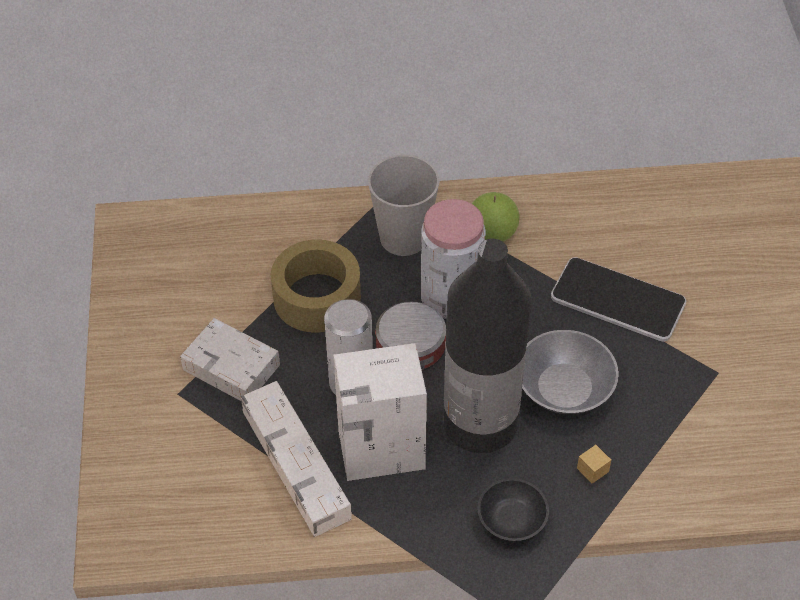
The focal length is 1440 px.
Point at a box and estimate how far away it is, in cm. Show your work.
Position in the image: (230, 359)
Edge pixels: (194, 341), (266, 379)
Span in pixels = √((266 - 194)² + (379 - 341)²) = 81 px
True span ≈ 10.0 cm
Depth = focal length × true span / span in pixels = 1440 × 10.0 / 81 = 177.8 cm
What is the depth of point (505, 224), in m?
1.820
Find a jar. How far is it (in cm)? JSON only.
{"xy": [448, 248], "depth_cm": 167.9}
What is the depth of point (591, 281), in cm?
181.2
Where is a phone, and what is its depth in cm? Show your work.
Position in the image: (619, 299)
Edge pixels: (559, 277), (678, 320)
Span in pixels = √((678 - 559)² + (320 - 277)²) = 127 px
True span ≈ 15.7 cm
Depth = focal length × true span / span in pixels = 1440 × 15.7 / 127 = 178.0 cm
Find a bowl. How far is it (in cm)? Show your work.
Position in the image: (513, 509)
Edge pixels: (478, 509), (548, 509)
Span in pixels = 548 - 478 = 70 px
True span ≈ 7.7 cm
Depth = focal length × true span / span in pixels = 1440 × 7.7 / 70 = 158.4 cm
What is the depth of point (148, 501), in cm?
162.9
